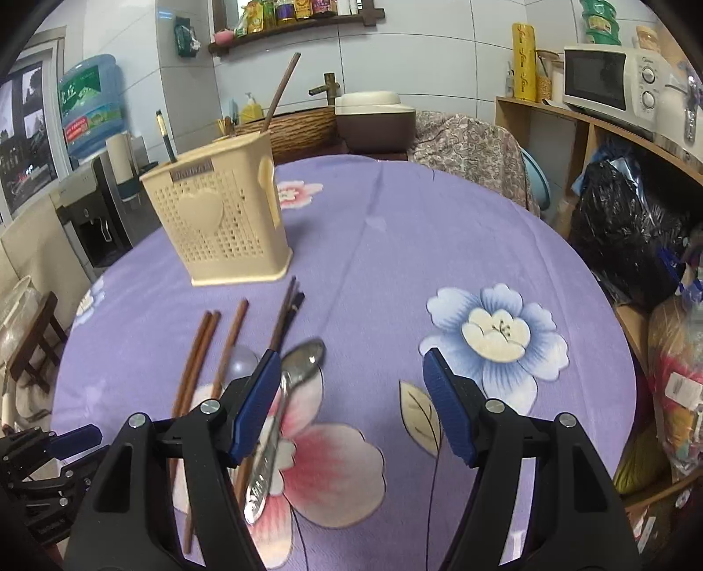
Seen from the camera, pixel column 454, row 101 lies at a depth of 93.6 centimeters.
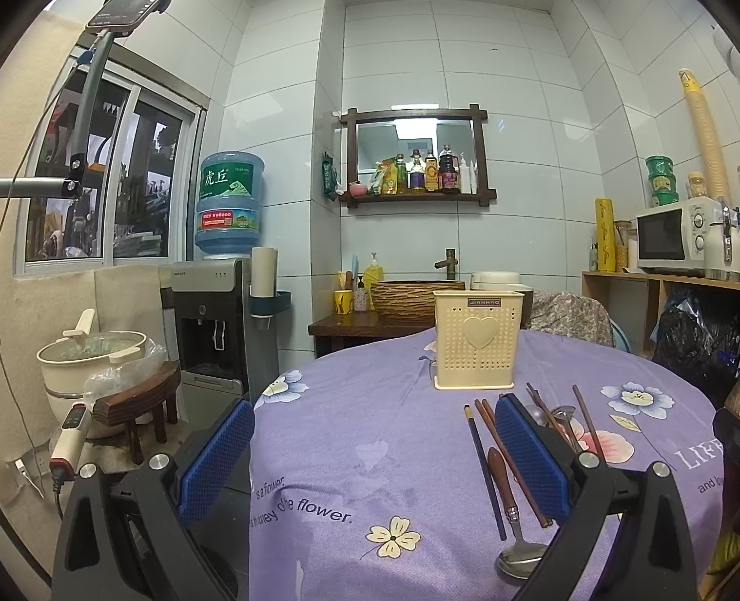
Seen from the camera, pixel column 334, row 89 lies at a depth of 130.9 centimeters.
